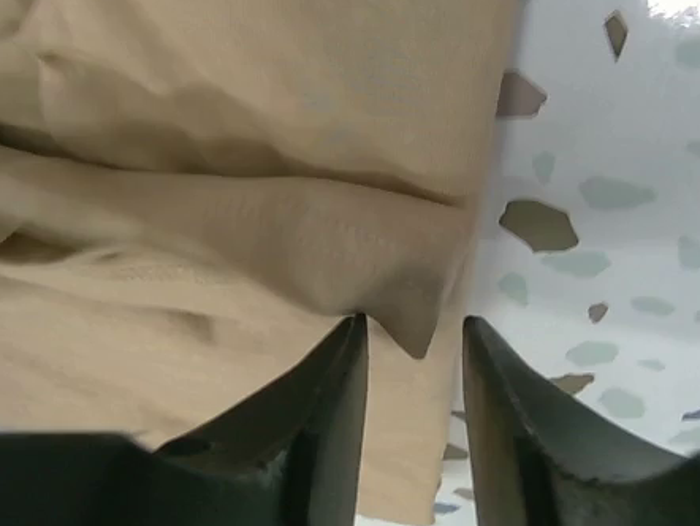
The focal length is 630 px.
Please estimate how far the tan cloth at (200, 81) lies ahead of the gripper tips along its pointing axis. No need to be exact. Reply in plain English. 0.03 m ahead.
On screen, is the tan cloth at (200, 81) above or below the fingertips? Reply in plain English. In the shot, the tan cloth at (200, 81) is above the fingertips.
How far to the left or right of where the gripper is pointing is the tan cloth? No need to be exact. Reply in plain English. Roughly 0.05 m to the left.
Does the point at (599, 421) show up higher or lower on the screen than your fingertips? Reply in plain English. In the image, the point at (599, 421) appears lower than the fingertips.
